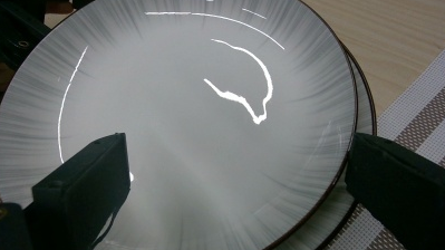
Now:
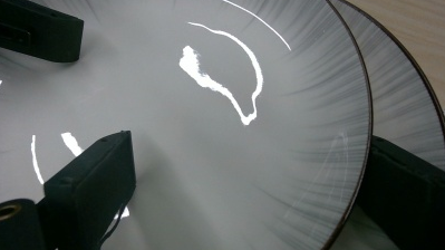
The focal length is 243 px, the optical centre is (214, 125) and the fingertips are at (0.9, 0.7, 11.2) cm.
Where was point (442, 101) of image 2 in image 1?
[386, 99]
